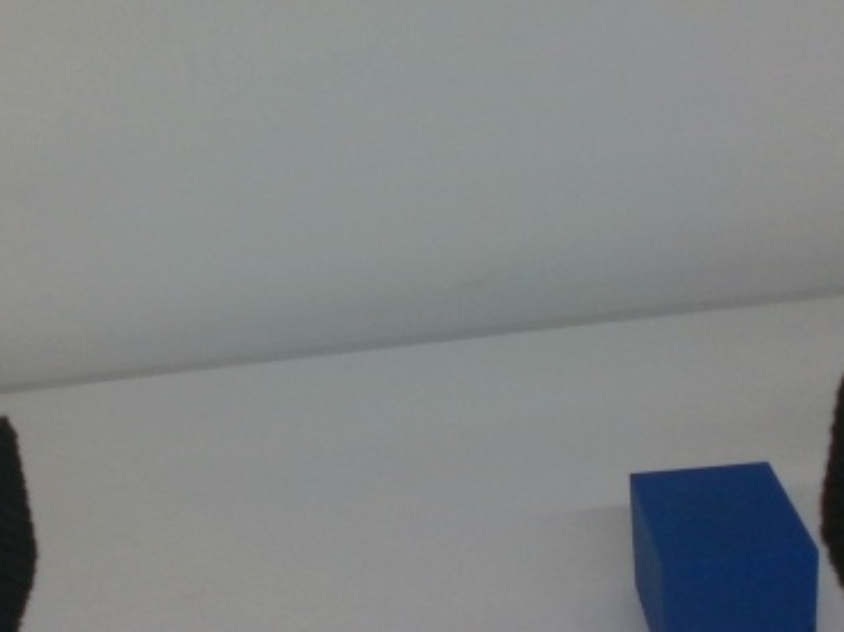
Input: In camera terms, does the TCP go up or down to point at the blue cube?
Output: down
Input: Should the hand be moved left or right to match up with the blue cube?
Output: right
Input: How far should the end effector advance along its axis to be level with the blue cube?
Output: ~17.0 cm
